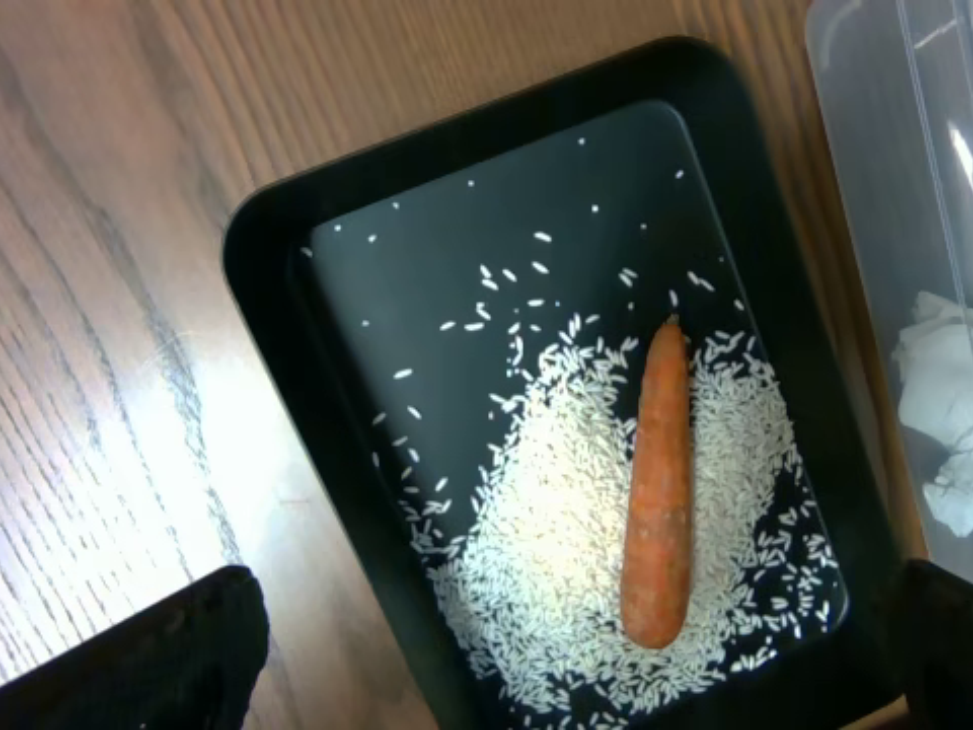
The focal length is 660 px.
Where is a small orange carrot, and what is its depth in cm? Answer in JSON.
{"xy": [657, 487], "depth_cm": 25.6}
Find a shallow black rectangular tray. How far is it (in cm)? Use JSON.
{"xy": [268, 224], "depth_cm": 22.8}
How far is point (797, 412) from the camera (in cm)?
28.0
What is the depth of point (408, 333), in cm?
25.9
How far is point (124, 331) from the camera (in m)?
0.247
